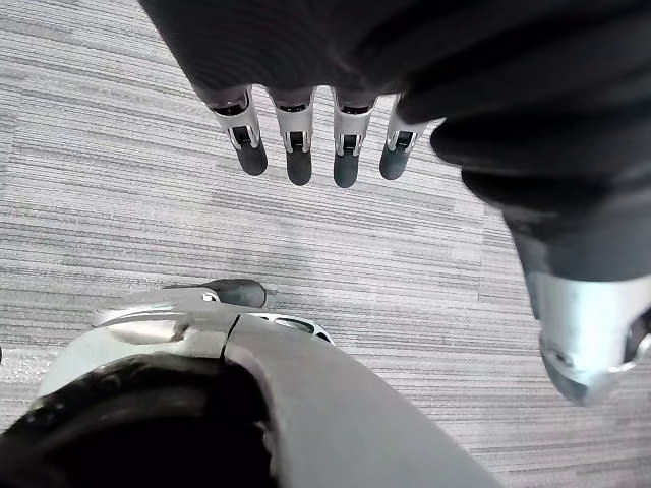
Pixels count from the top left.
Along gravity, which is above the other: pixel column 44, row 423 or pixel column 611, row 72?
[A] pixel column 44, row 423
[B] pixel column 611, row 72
[B]
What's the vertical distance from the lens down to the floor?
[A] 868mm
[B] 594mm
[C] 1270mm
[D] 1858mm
[B]
